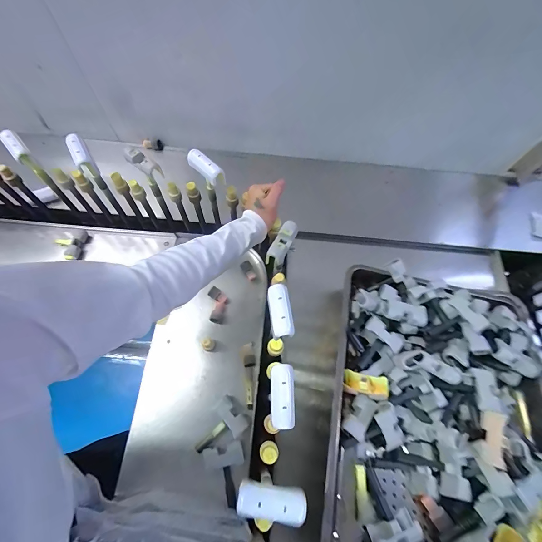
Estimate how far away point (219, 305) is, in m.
0.659
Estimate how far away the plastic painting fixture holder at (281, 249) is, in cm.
48.2
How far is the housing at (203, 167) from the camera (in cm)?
53.7
